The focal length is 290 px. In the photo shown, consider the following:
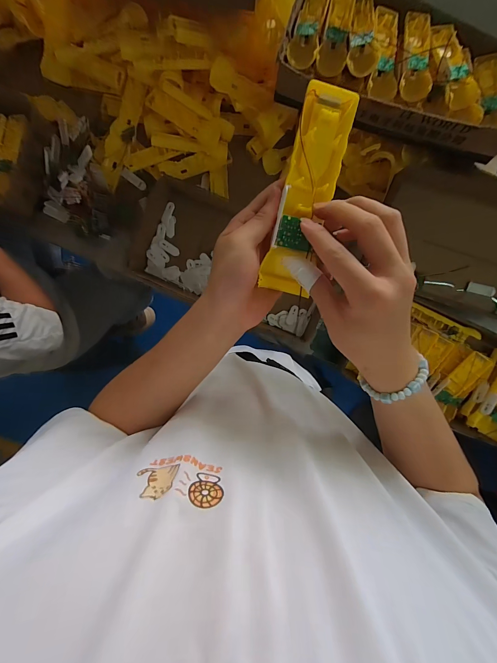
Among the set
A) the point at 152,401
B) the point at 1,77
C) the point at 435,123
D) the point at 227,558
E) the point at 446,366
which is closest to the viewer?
the point at 227,558

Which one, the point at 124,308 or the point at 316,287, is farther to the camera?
the point at 124,308

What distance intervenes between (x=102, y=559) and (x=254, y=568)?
84mm

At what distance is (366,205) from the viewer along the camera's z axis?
218 millimetres

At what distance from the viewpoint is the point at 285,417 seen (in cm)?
30.7

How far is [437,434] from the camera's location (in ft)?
0.976

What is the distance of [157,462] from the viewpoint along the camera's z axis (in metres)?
0.229

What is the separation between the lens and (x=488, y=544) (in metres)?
0.246

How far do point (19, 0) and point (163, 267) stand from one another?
0.596 m

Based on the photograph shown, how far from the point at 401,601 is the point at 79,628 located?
0.566 ft

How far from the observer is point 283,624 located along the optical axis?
14.2 cm

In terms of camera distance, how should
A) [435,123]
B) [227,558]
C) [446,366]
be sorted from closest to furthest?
1. [227,558]
2. [435,123]
3. [446,366]

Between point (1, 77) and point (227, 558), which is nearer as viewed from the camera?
point (227, 558)

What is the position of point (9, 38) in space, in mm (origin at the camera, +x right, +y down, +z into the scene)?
(-538, -658, 642)

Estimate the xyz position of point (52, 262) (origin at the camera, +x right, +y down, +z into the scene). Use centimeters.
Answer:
(-73.3, -25.6, 106.9)

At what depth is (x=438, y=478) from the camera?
0.302 metres

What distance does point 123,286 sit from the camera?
2.880 feet

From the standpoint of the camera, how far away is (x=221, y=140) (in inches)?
25.05

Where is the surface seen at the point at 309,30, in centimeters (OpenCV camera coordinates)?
(10.4, -50.8, 48.3)

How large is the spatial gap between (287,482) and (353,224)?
0.665ft

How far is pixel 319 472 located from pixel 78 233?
0.681 m

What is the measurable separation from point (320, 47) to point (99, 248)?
58.2 centimetres

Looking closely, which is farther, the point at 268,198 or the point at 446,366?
the point at 446,366
